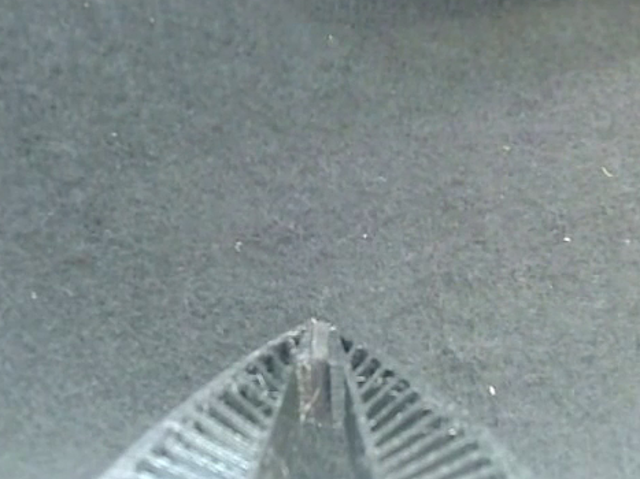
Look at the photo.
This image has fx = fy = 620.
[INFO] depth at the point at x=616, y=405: 135 mm
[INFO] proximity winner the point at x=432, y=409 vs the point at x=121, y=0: the point at x=432, y=409
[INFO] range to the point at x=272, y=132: 155 mm
